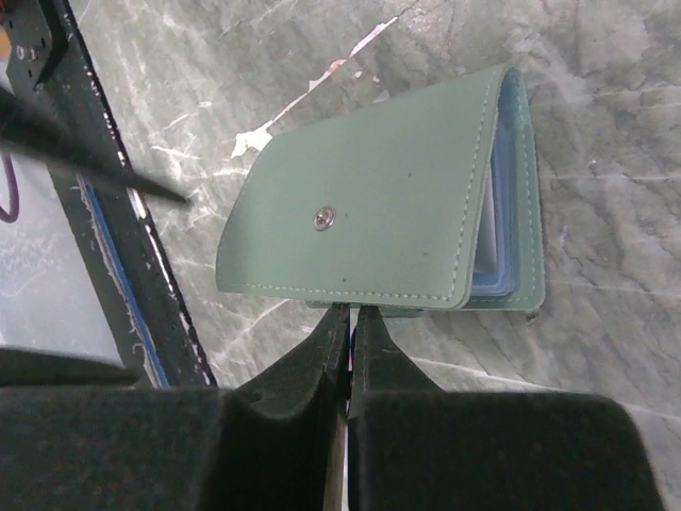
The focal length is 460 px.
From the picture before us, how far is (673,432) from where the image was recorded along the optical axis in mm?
135

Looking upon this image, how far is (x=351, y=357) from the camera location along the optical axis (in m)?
0.10

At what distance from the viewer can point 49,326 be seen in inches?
20.13

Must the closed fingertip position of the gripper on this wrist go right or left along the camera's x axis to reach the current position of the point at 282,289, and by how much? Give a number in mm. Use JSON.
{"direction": "left", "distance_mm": 24}

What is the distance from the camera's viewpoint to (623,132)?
0.13 metres

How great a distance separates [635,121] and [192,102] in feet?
0.71

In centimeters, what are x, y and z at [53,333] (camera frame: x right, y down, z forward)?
(-30.1, 8.2, 50.6)

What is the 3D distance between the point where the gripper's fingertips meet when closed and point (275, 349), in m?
0.12

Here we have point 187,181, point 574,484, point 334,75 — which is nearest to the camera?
point 574,484

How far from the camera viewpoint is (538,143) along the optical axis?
5.60 inches

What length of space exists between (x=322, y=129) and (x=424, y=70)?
42 millimetres

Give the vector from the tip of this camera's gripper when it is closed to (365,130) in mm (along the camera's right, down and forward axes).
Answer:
(3, -59, 4)

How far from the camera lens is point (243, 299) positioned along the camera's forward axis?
269 millimetres

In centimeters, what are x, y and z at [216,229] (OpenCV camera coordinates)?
(-7.0, -1.5, 27.0)

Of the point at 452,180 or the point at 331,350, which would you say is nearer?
the point at 331,350

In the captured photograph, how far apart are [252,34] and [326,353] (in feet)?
0.57

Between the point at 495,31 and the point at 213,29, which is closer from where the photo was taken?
the point at 495,31

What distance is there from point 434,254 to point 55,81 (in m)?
0.36

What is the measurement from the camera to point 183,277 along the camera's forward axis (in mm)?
307

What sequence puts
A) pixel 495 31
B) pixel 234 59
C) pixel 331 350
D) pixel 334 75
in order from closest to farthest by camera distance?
pixel 331 350, pixel 495 31, pixel 334 75, pixel 234 59

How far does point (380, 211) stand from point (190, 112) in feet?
0.56

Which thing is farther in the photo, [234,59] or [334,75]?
[234,59]

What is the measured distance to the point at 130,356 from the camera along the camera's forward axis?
14.98 inches

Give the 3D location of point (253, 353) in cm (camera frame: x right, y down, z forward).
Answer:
(-5.0, 5.8, 27.5)

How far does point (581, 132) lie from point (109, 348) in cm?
40.4

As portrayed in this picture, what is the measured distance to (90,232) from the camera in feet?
1.23

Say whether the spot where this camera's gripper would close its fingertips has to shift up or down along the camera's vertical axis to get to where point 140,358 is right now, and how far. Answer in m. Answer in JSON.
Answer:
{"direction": "down", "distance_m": 0.061}
